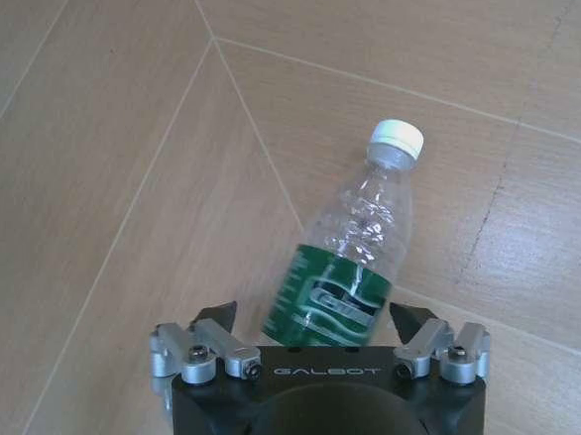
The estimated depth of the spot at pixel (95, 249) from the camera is 10.7in.
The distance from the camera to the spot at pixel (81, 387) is 10.7in.
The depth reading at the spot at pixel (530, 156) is 10.0in.
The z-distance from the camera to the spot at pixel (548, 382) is 10.9in.
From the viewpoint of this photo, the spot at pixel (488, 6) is 9.1in away.
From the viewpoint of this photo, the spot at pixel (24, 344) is 9.7in away.
